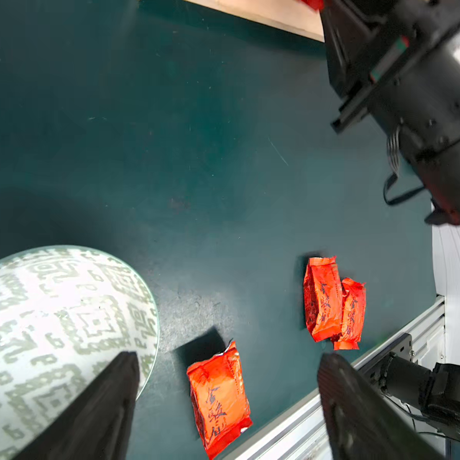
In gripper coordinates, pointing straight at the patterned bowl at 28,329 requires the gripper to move down.
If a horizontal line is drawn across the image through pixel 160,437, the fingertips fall above it.
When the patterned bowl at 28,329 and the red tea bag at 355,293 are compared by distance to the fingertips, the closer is the patterned bowl.
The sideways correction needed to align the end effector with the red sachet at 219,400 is 0.9 cm to the left.
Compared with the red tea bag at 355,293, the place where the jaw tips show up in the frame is lower.
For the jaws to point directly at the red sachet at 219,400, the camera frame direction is down.
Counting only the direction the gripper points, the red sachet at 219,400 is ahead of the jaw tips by 8.2 cm.
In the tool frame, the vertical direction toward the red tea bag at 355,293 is down.
